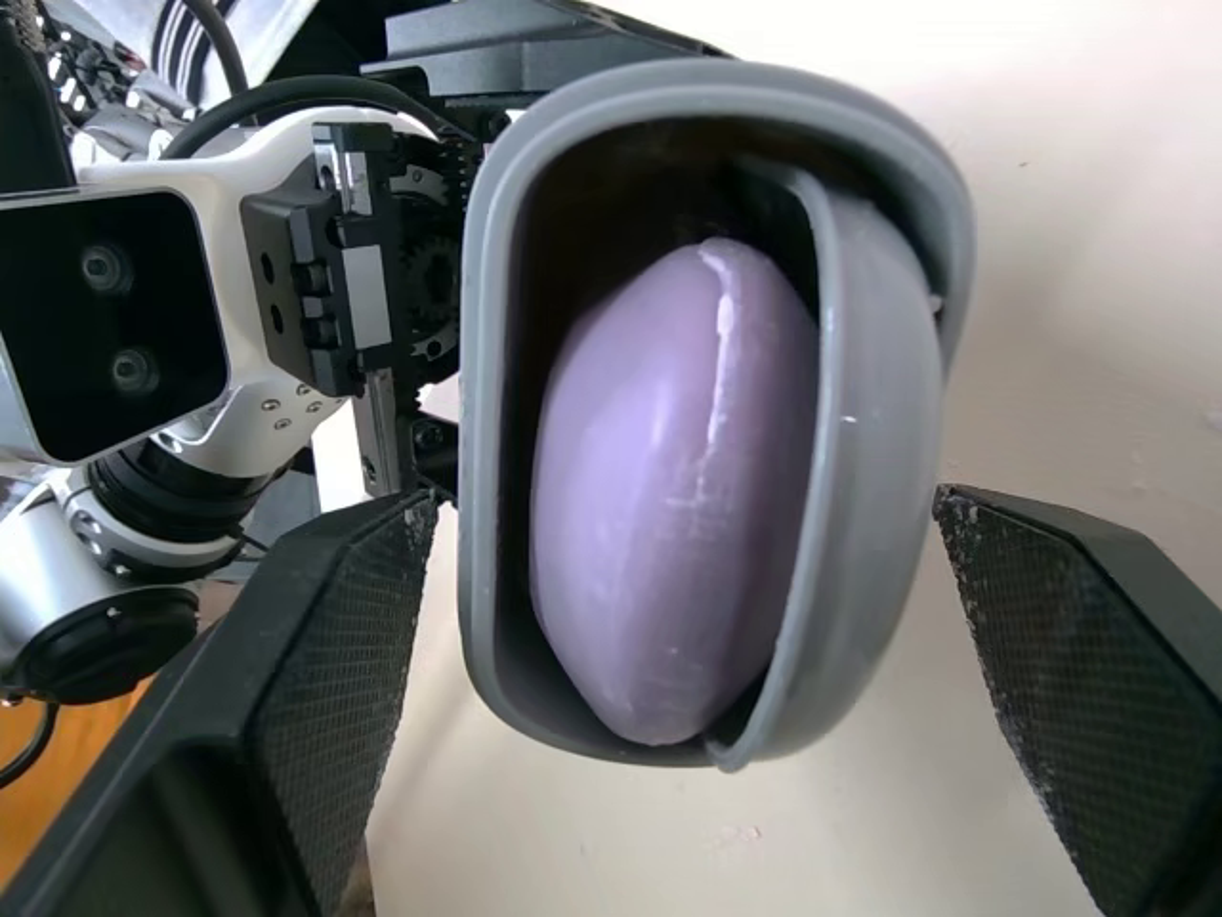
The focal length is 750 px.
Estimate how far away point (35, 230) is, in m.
0.118
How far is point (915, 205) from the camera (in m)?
0.068
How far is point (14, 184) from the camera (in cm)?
12.4
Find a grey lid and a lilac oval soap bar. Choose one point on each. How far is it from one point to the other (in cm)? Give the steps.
Grey lid: at (863, 170), depth ≈ 6.7 cm
Lilac oval soap bar: at (676, 428), depth ≈ 5.9 cm
Offset in the image plane ≈ 2.9 cm
Depth offset = 6.7 − 5.9 = 0.8 cm
Straight-line distance = √(offset in the image plane² + depth offset²) = √(2.9² + 0.8²) = 3.0 cm
